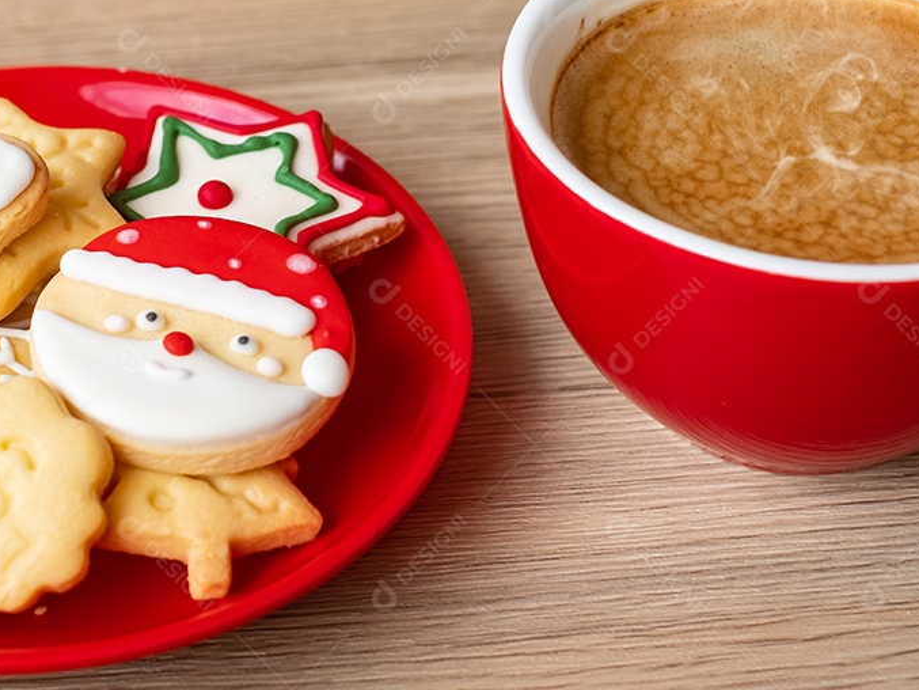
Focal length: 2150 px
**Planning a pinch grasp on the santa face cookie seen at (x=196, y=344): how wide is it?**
54 mm

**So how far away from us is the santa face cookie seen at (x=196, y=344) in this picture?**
369 mm

